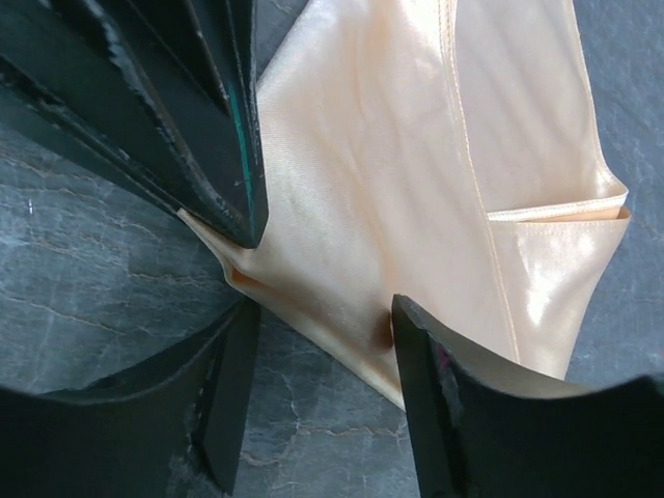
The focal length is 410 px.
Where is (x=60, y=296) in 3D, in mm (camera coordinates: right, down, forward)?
(-83, 14, 123)

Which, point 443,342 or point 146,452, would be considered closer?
point 146,452

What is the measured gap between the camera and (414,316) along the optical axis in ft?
0.393

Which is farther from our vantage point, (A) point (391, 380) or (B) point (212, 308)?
(A) point (391, 380)

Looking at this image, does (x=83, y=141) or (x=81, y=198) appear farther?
(x=81, y=198)

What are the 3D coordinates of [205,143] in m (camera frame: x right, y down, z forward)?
(-0.028, -0.024, 0.091)

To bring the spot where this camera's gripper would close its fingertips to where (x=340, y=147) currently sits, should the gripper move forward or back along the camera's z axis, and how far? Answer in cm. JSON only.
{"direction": "forward", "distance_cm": 2.5}

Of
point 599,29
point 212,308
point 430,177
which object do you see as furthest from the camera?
point 599,29

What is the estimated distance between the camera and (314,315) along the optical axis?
15.7cm

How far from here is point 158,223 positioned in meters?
0.139

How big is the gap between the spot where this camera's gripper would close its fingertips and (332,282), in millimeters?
11

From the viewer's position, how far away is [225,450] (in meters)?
0.102

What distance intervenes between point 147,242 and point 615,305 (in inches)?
12.41

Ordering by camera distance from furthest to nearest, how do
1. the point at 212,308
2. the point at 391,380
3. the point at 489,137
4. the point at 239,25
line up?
1. the point at 489,137
2. the point at 391,380
3. the point at 212,308
4. the point at 239,25

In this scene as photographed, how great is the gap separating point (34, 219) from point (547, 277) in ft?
0.858

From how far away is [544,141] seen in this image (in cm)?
26.3

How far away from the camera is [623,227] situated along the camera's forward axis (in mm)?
277

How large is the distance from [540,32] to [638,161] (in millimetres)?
150

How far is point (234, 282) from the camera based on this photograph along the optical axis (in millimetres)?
143

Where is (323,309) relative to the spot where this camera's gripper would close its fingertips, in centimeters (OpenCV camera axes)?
(-0.1, 0.2, 0.7)

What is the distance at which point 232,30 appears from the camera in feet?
0.315

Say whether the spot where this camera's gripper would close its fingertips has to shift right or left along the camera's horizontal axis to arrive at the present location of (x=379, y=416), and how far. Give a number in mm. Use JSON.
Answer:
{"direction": "right", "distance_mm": 24}

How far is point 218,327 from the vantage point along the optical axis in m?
0.110

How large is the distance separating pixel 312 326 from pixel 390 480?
8.3 cm

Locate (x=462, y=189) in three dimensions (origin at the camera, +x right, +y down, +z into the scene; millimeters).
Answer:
(71, -33, 219)

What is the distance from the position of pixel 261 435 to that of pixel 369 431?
0.050m

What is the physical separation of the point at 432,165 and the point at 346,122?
0.183 ft
